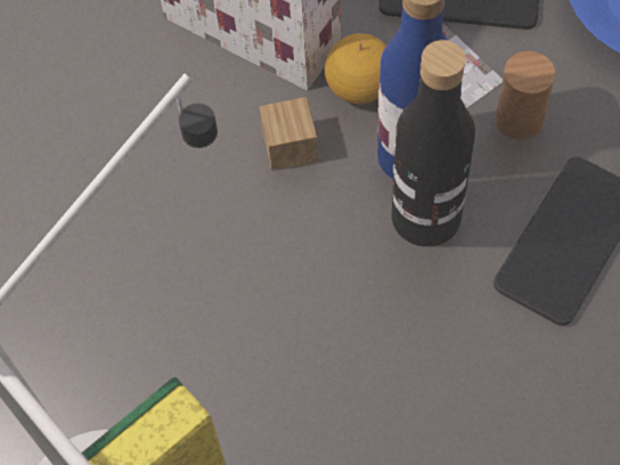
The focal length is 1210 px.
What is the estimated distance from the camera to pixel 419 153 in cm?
89.7

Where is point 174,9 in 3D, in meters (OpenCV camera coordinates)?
(-0.124, -0.205, 1.116)

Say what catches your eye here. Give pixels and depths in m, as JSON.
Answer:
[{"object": "cylinder", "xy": [524, 95], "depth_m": 1.006}, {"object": "phone", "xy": [569, 241], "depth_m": 1.012}, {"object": "bottle", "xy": [433, 152], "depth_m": 0.893}]

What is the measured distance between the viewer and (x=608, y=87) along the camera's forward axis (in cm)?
109.0

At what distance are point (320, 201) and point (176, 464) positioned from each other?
429mm

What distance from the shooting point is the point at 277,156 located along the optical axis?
1.04 meters

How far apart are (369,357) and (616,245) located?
0.750ft

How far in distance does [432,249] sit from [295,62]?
20.6 centimetres

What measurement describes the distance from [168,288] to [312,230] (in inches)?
5.18

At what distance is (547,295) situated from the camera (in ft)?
3.25

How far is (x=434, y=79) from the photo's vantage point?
830mm

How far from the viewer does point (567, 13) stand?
1.13m

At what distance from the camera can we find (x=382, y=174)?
1.06m

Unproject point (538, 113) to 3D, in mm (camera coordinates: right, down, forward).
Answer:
(196, -102, 1034)

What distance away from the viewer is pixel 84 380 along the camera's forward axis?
97.9cm
